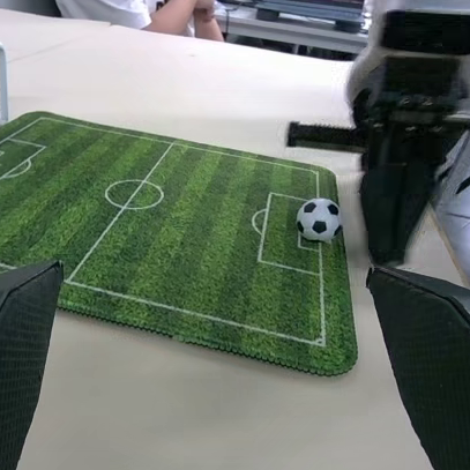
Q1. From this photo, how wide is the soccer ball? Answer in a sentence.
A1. From the image, the width of the soccer ball is estimated at 2.2 cm.

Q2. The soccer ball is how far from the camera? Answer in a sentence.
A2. From where the picture was taken, the soccer ball is about 23.5 cm away.

